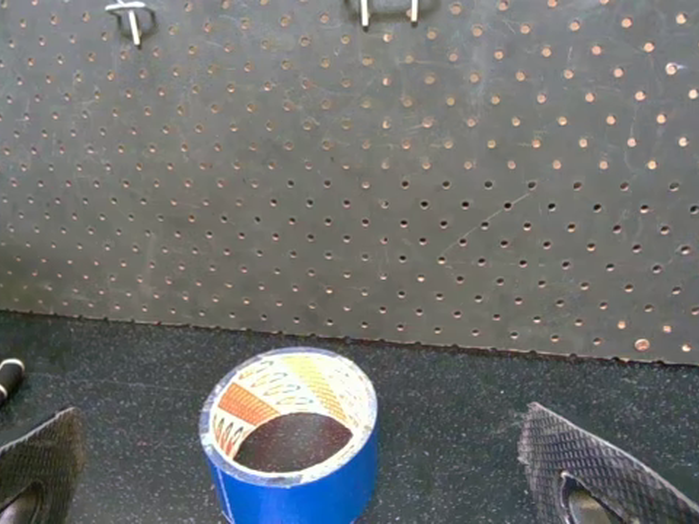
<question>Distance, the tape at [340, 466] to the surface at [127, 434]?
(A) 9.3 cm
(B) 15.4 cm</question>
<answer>B</answer>
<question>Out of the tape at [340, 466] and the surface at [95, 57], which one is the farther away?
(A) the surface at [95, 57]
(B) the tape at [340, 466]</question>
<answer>A</answer>
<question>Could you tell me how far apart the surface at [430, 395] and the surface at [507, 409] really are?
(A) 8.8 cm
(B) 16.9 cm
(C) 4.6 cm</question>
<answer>C</answer>
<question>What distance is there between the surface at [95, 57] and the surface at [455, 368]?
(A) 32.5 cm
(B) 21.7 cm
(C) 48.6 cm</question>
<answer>A</answer>
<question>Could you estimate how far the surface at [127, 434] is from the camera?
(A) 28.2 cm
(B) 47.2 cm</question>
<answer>A</answer>
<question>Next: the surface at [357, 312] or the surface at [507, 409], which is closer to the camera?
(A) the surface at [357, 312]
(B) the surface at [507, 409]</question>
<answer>B</answer>
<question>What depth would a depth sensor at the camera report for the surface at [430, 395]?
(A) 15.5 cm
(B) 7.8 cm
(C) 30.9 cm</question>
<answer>C</answer>
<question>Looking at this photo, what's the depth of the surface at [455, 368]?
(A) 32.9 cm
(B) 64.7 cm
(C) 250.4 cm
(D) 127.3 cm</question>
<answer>A</answer>
